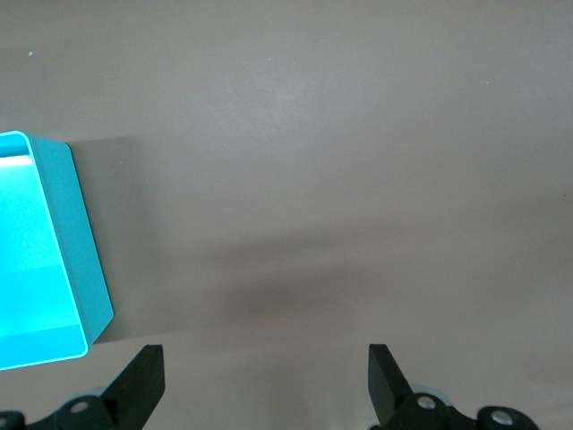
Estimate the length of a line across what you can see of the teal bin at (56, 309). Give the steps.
Real span ≈ 31.8 cm
Edges: (56, 141), (56, 360)
Span in the image = 360 - 141 = 219 px
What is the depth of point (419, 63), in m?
0.527
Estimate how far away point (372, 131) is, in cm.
54.4
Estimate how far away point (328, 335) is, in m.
0.608
